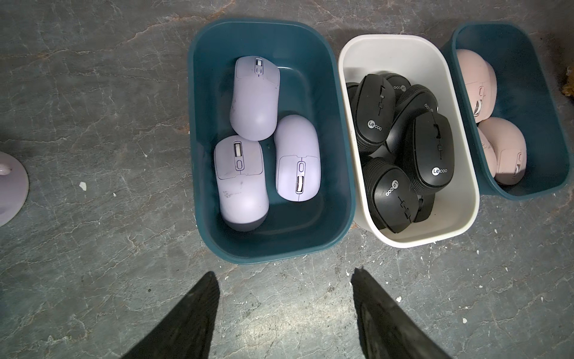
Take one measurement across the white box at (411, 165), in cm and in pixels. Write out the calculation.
True span ~ 24.9 cm
Edge pixels: (398, 34), (420, 244)
Apparent span = sqrt((420 - 398)**2 + (244 - 34)**2) = 211 px
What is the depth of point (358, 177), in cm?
22.5
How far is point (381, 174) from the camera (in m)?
0.233
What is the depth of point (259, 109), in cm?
23.7
